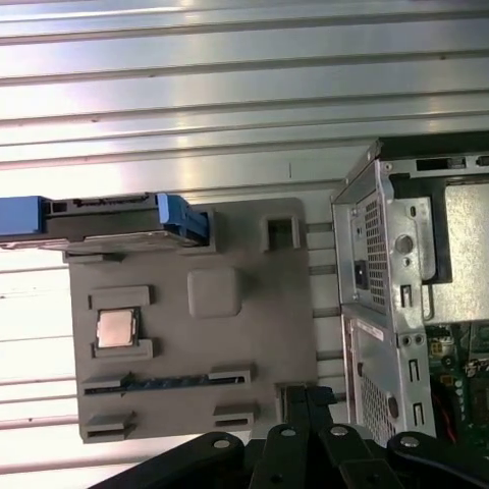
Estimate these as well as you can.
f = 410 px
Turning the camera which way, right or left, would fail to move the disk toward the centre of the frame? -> Right
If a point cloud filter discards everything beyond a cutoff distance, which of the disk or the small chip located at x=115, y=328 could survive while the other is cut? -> The disk
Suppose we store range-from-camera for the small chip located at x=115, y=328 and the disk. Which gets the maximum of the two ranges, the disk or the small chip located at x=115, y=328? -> The small chip
